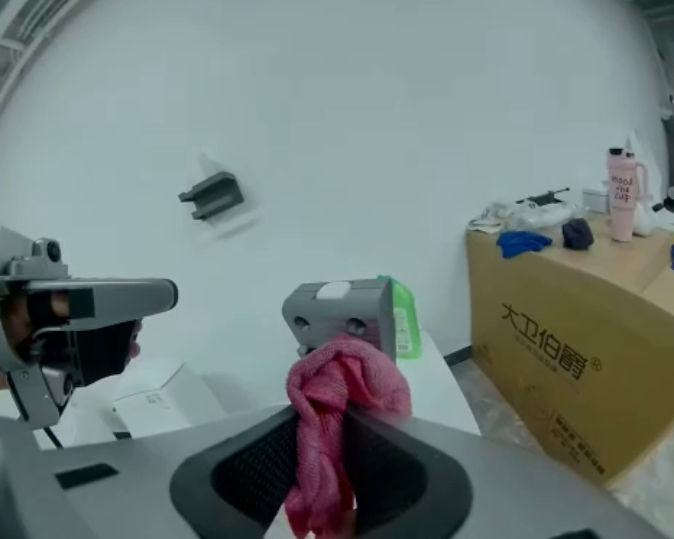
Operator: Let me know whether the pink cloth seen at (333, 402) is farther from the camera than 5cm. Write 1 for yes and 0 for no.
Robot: 1
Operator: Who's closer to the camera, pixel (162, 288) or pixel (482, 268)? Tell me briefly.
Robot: Pixel (162, 288), I think.
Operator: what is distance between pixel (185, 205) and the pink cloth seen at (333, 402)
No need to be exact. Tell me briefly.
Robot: Somewhere around 81cm.
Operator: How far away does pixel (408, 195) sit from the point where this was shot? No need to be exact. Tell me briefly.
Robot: 72cm.
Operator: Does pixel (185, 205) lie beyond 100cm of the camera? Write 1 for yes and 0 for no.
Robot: 0
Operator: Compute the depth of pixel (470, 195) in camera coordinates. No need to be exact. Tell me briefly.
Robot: Maybe 73cm.
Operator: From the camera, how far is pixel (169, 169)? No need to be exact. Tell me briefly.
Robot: Roughly 61cm from the viewpoint.
